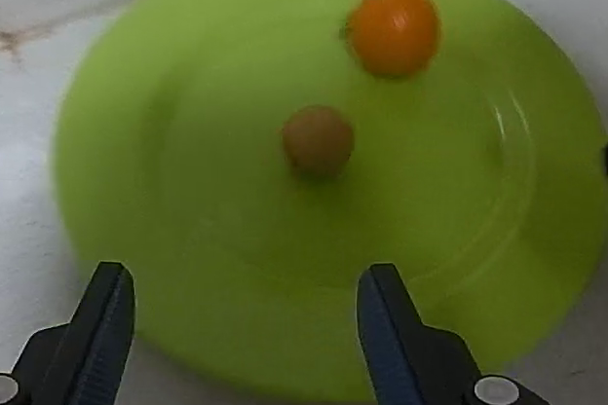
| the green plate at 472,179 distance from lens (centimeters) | 21.7 |
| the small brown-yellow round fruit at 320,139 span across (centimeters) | 2.6 |
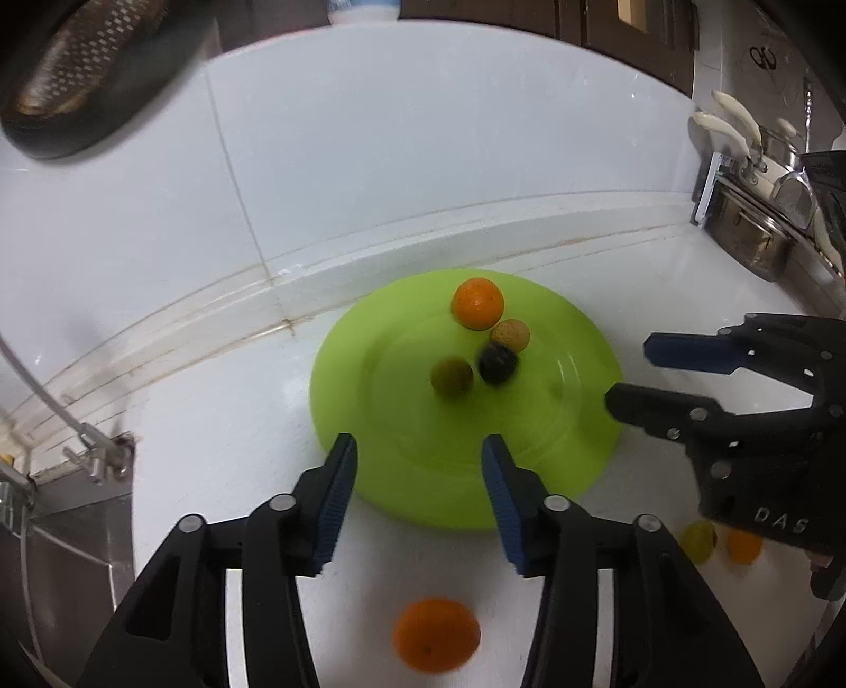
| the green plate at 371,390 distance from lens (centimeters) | 22.0 |
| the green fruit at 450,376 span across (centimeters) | 2.8 |
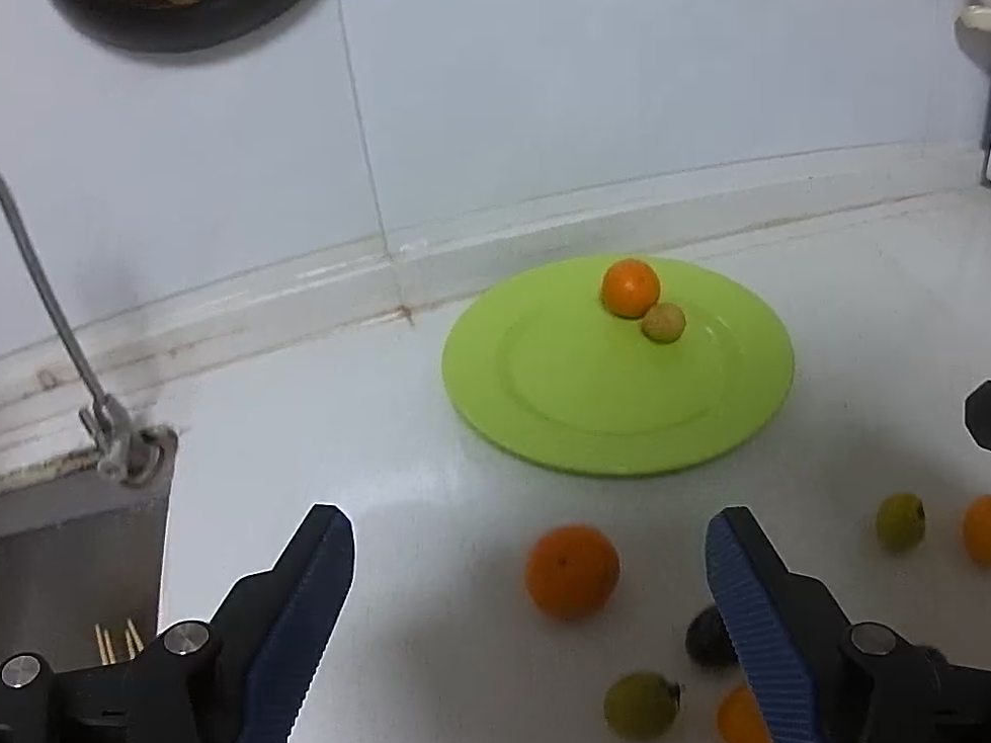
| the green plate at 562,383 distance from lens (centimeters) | 37.8 |
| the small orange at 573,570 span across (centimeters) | 3.9 |
